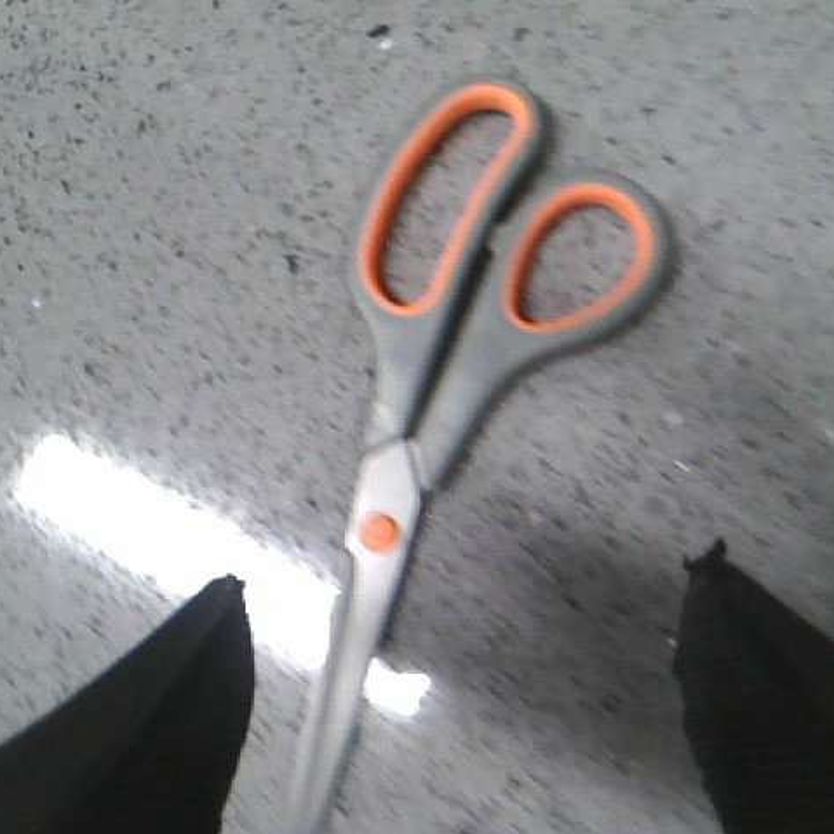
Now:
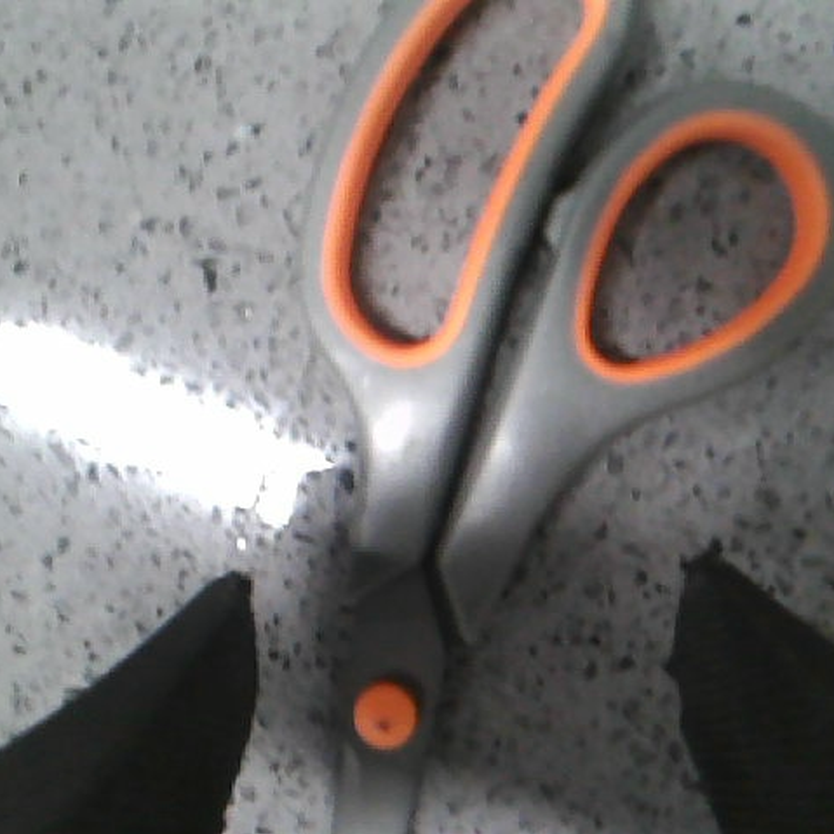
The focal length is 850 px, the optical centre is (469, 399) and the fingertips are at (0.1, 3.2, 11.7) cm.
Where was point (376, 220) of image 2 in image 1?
[393, 238]
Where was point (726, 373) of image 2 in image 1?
[596, 331]
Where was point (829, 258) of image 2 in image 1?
[658, 269]
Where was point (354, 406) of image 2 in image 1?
[371, 343]
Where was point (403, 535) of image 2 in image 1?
[394, 419]
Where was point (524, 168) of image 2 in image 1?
[479, 209]
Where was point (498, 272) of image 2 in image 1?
[461, 265]
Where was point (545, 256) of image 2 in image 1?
[489, 261]
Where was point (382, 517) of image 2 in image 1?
[383, 408]
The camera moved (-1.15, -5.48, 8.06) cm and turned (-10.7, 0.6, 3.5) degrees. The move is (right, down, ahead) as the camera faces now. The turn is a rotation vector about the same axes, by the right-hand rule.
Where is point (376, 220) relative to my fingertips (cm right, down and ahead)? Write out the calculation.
Same point in image 1: (393, 238)
Lens distortion: small
Corrected for the turn = (393, 238) rotated by (10.7, -0.6, -3.5) degrees = (364, 71)
Disparity in y = 71 - 220 = -149 px
Pixels from centre = 71 - 399 = -328 px
Depth = (focal length * move down - pixels from centre * move ahead) / disparity = (850 * (-5.48) - (-328) * 8.06) / (-149) = (-4658 - (-2643.68)) / (-149) = -2014.32 / (-149) = 13.5 cm
Right of the camera = (x - centre x) * depth / focal length = (376 - 469) * 13.5 / 850 = -1.5 cm
Down from the camera = (y - centre y) * depth / focal length = (220 - 399) * 13.5 / 850 = -2.8 cm
From the fingertips = (right, down, depth) - fingertips = (-1.5, -2.8, 13.5) - (0.1, 3.2, 11.7) = (-1.6, -6.0, 1.8) cm
Between the fingers? no
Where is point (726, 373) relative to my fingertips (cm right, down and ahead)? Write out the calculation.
Same point in image 1: (596, 331)
Lens distortion: small
Corrected for the turn = (596, 331) rotated by (10.7, -0.6, -3.5) degrees = (582, 159)
Disparity in y = 159 - 373 = -214 px
Pixels from centre = 159 - 399 = -240 px
Depth = (focal length * move down - pixels from centre * move ahead) / disparity = (850 * (-5.48) - (-240) * 8.06) / (-214) = (-4658 - (-1934.4)) / (-214) = -2723.6 / (-214) = 12.7 cm
Right of the camera = (x - centre x) * depth / focal length = (726 - 469) * 12.7 / 850 = 3.8 cm
Down from the camera = (y - centre y) * depth / focal length = (373 - 399) * 12.7 / 850 = -0.4 cm
From the fingertips = (right, down, depth) - fingertips = (3.8, -0.4, 12.7) - (0.1, 3.2, 11.7) = (3.7, -3.6, 1.0) cm
Between the fingers? no
